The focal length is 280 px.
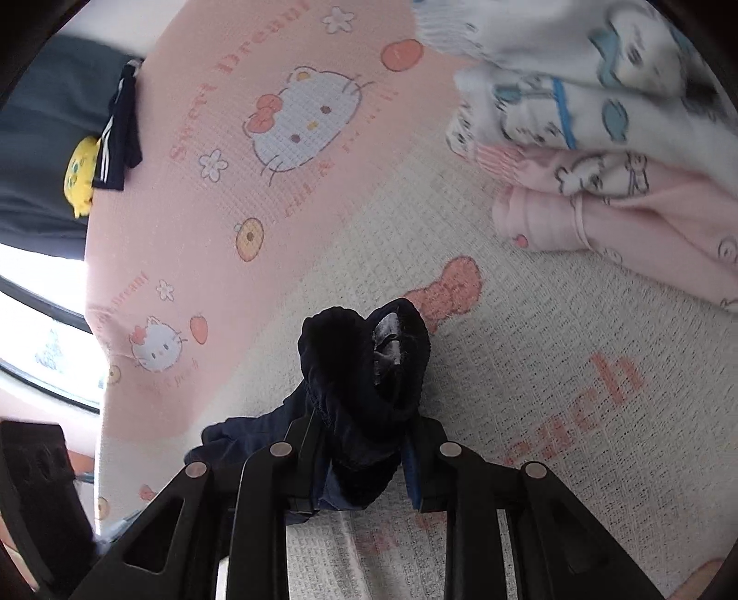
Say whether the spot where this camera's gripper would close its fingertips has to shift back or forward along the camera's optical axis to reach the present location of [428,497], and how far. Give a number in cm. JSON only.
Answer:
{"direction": "back", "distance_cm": 6.6}

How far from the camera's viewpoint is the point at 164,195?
356mm

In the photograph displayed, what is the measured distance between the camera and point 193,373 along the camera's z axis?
0.518m

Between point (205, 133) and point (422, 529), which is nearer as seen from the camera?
point (422, 529)

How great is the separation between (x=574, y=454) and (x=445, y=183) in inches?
7.75

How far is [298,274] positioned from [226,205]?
0.204 metres

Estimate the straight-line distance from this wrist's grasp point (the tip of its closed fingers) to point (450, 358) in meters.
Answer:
0.054

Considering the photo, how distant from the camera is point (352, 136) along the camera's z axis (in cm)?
33.0

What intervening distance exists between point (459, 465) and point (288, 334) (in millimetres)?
257

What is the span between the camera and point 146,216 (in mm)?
367

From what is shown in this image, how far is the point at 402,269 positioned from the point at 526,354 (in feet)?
0.356

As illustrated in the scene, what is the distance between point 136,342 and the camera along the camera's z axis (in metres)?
0.476

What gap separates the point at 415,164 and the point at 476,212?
0.095 meters

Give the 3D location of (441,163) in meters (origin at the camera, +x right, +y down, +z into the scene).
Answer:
(0.060, -0.126, 0.204)

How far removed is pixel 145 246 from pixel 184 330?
0.186m

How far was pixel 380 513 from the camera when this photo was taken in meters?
0.152

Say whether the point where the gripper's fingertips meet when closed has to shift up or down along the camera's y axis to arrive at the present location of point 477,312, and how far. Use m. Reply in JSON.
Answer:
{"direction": "up", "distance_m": 0.039}

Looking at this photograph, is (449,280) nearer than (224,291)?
Yes

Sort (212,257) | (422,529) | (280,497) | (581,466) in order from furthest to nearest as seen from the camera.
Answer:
(212,257) > (422,529) > (581,466) > (280,497)

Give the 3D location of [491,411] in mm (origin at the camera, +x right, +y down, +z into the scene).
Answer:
(62, 47, 128)

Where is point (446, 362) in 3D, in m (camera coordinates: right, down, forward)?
(0.045, 0.025, 0.156)

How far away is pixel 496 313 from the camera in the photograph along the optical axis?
14.2cm

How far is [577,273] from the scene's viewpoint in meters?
0.113

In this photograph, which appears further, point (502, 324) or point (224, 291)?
point (224, 291)

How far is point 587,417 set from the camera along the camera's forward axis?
0.092 meters

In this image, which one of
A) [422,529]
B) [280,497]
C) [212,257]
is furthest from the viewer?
[212,257]

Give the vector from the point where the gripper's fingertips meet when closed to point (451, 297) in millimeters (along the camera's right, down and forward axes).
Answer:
(49, -48, 38)
